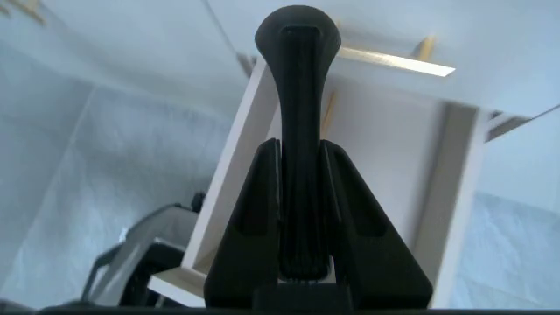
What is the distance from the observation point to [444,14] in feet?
0.76

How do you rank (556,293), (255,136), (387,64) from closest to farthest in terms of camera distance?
(387,64) < (255,136) < (556,293)

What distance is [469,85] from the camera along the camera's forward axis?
0.32 metres

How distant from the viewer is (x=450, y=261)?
399 millimetres

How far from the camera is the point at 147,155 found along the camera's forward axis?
1.13m

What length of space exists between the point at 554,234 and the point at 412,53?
876mm

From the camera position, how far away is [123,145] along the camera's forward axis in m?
1.16

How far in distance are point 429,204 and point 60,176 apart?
1.32 metres

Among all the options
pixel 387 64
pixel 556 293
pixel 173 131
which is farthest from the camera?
pixel 173 131

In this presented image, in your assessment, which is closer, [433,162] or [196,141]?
[433,162]

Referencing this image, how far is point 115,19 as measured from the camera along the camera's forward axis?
0.43 meters

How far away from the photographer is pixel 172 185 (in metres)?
1.08

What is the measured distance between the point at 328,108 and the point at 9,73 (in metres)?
1.02

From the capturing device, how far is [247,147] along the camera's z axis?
0.49 meters

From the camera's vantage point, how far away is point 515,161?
50.5 cm

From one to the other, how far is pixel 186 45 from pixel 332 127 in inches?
12.68

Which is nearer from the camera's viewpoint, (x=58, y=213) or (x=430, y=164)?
(x=430, y=164)

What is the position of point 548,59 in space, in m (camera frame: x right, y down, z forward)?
(0.239, -0.087, 0.248)

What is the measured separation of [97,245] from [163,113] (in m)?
0.58

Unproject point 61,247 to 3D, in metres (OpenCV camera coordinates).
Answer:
(-0.882, 0.365, 1.145)

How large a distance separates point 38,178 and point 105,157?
0.24 m

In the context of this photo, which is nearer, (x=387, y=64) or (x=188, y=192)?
(x=387, y=64)

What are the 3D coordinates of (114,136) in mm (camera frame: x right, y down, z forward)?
(-687, -86, 1181)
